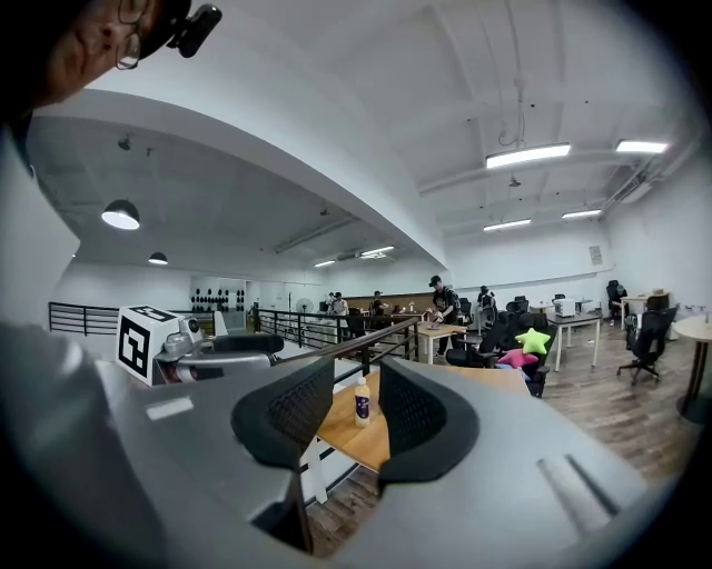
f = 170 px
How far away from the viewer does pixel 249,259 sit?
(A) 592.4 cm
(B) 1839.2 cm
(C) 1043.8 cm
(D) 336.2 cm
(A) 592.4 cm
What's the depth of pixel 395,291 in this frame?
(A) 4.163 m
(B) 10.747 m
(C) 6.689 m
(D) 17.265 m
(C) 6.689 m
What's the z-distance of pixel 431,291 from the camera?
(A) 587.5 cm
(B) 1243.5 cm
(A) 587.5 cm
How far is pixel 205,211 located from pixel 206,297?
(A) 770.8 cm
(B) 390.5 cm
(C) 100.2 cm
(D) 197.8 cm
(B) 390.5 cm
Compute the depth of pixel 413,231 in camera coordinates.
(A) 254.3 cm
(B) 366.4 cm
(A) 254.3 cm
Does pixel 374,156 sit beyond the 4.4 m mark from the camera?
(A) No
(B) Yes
(A) No
